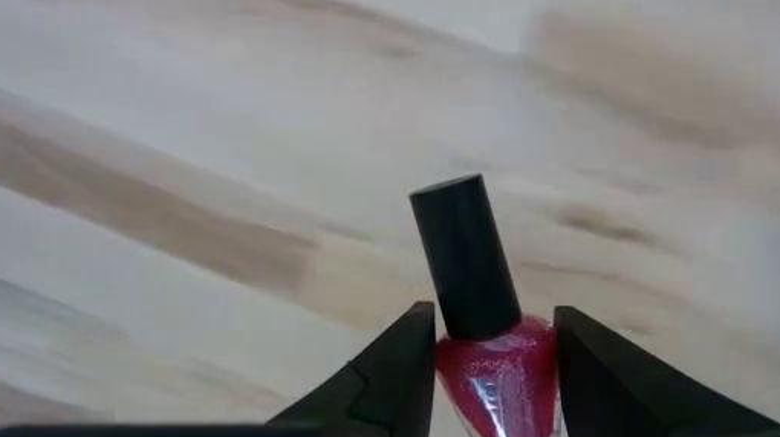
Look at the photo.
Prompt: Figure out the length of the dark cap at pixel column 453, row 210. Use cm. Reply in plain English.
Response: The estimated length of the dark cap at pixel column 453, row 210 is 3.1 centimetres.

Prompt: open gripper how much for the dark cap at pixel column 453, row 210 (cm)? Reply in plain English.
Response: To grasp the dark cap at pixel column 453, row 210, the gripper must open about 1.5 centimetres.

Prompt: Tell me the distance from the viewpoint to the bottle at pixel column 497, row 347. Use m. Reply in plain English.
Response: The camera sees the bottle at pixel column 497, row 347 at a depth of 0.093 metres.

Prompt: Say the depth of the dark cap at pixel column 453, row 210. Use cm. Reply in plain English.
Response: The camera is separated from the dark cap at pixel column 453, row 210 by 9.4 centimetres.

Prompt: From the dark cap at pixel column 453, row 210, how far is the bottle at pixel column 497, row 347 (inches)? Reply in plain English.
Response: The distance separating the dark cap at pixel column 453, row 210 and the bottle at pixel column 497, row 347 is roughly 1.1 inches.

